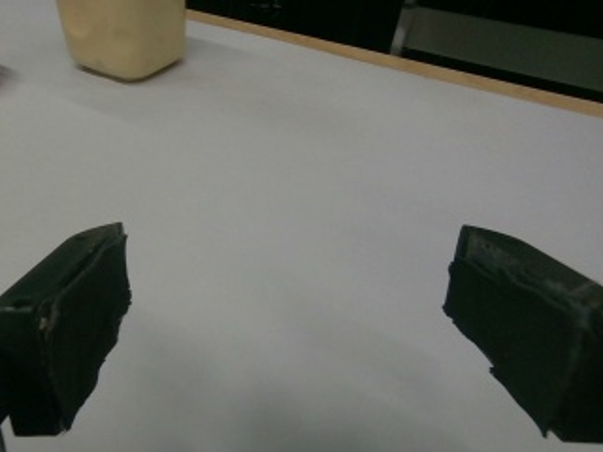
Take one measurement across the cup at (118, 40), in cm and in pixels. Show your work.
Actual size ≈ 9.8 cm
Edge pixels: (66, 40), (185, 40)
Size in the image = 185 − 66 = 119 px
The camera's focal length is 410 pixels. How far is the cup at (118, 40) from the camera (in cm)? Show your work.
Depth = focal length × actual size / size in the image = 410 × 9.8 / 119 = 33.8 cm
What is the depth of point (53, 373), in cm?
6.4
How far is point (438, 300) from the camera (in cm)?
18.8
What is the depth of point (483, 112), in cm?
33.5
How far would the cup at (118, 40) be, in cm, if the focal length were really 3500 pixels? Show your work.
Depth = focal length × actual size / size in the image = 3500 × 9.8 / 119 = 288.2 cm
